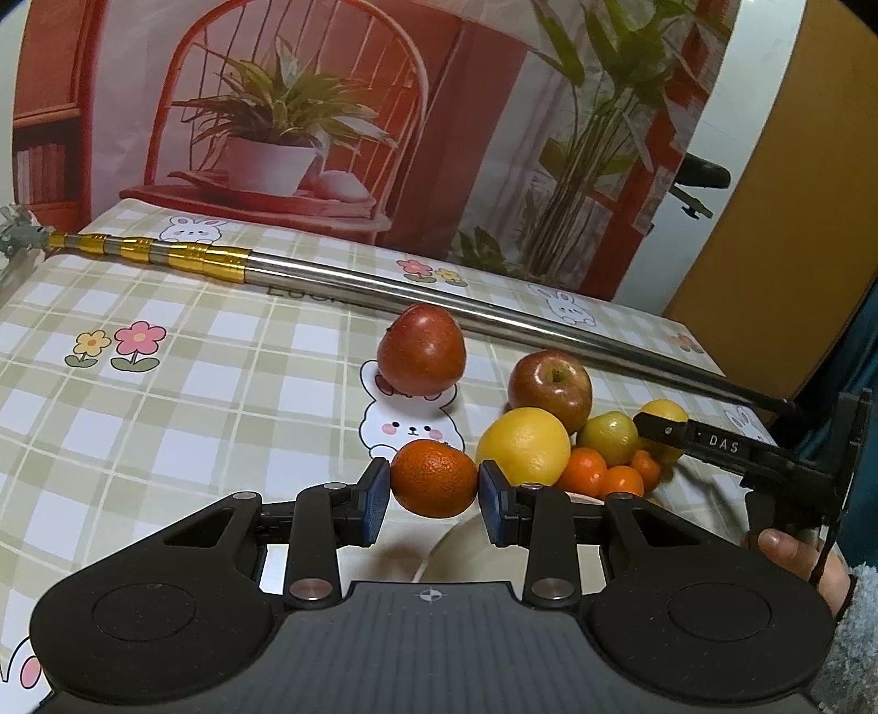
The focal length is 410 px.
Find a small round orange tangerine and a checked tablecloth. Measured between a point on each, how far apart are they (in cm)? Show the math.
Small round orange tangerine: pixel (433, 478), depth ≈ 13.5 cm
Checked tablecloth: pixel (180, 401), depth ≈ 21.2 cm
Offset across the image ≈ 15.2 cm
Depth offset = 21.2 − 13.5 = 7.7 cm
Straight-line distance = √(offset across the image² + depth offset²) = √(15.2² + 7.7²) = 17.0 cm
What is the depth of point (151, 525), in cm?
15.2
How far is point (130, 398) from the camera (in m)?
0.197
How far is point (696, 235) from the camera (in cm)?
87.7
